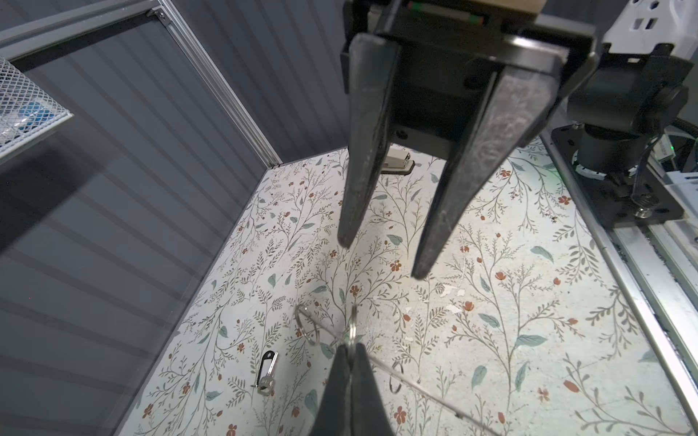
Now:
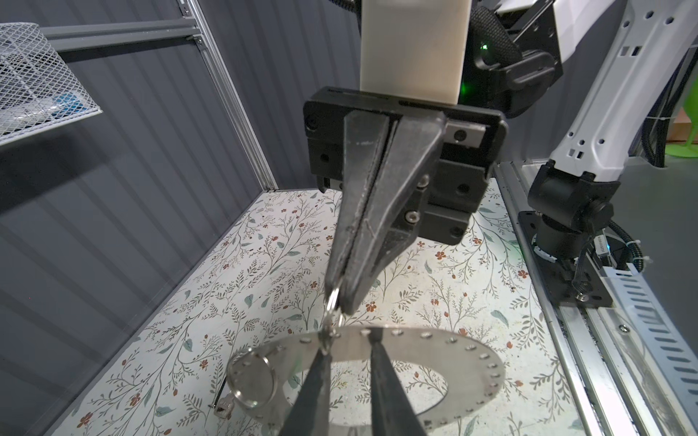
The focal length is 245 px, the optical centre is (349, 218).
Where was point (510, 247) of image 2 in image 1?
[546, 173]
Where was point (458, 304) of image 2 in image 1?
[492, 246]
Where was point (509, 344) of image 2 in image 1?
[557, 281]
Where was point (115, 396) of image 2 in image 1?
[169, 387]
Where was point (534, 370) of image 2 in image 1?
[590, 304]
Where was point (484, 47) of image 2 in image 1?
out of view
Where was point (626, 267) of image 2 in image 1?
[695, 168]
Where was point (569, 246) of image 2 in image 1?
[622, 156]
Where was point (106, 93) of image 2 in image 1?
[77, 95]
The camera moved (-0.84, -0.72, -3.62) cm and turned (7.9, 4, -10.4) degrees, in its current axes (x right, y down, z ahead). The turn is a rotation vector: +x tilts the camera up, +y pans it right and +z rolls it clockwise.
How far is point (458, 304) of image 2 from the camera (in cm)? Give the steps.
Match in image 1: (492, 246)
Lens distortion: small
With the camera's turn undone = (492, 246) rotated by (-7.9, -4, 10.4) degrees = (464, 303)
Shift in x = 464 - 458 = 6 px, too small to triangulate
Depth ~ 38.5 cm
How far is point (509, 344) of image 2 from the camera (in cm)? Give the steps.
Match in image 1: (557, 281)
Lens distortion: small
With the camera's turn undone = (557, 281) rotated by (-7.9, -4, 10.4) degrees = (522, 350)
Shift in x = 522 - 509 = 13 px
Pixels from centre = 522 - 349 = 173 px
Depth = (focal length * move right - pixels from centre * move ahead) / shift = (245 * (-0.84) - 173 * (-3.62)) / 13 = (-205.8 - (-626.26)) / 13 = 420.46 / 13 = 32.3 cm
